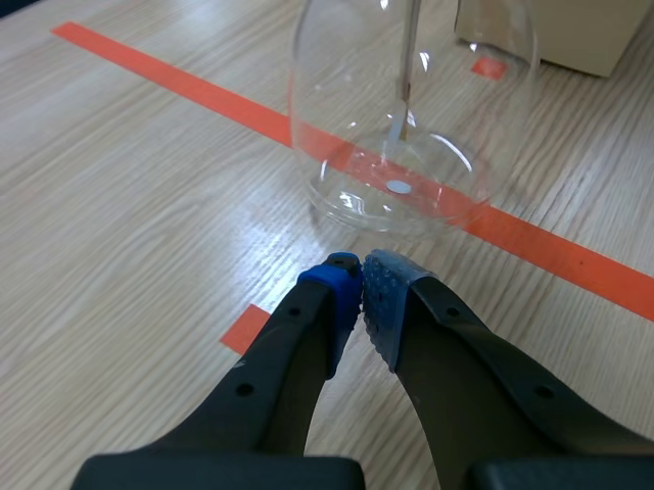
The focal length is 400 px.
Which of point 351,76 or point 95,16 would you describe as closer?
point 351,76

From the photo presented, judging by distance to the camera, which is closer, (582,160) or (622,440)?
(622,440)

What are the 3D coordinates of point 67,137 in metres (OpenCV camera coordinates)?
(-0.161, -0.071, 0.243)

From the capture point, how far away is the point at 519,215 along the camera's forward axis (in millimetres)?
182

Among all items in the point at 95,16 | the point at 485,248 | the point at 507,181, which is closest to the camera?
the point at 485,248

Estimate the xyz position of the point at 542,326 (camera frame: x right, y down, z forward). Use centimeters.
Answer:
(8.0, 2.8, 15.1)

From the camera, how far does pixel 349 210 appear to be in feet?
0.621

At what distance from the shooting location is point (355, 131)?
0.729 feet

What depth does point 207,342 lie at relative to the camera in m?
0.160

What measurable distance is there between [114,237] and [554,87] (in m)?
0.255

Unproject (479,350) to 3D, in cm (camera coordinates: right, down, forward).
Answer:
(2.9, 1.9, 7.7)

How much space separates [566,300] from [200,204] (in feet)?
0.558

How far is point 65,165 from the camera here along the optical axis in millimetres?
229

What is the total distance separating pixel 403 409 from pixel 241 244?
100 millimetres

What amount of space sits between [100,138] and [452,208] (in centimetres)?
20.8

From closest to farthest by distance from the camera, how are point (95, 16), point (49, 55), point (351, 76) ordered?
point (351, 76)
point (49, 55)
point (95, 16)

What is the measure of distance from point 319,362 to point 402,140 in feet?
0.494

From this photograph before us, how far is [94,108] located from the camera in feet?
0.849

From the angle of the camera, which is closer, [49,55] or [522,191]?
[522,191]

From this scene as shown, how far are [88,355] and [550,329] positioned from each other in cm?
18.1

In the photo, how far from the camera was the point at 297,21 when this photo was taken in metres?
0.297

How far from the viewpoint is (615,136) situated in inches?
8.08

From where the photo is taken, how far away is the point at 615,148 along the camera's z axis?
0.201 metres
